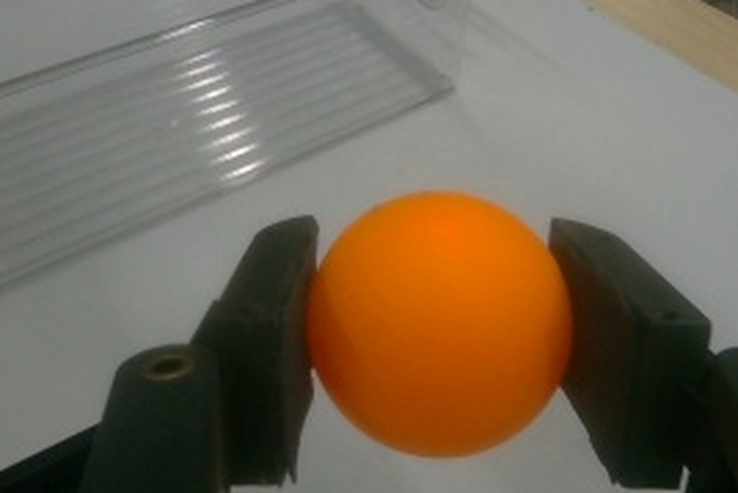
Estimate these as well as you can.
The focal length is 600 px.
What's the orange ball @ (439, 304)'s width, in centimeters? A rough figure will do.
Close to 3 cm.
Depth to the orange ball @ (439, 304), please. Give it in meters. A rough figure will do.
Roughly 0.07 m from the viewpoint.
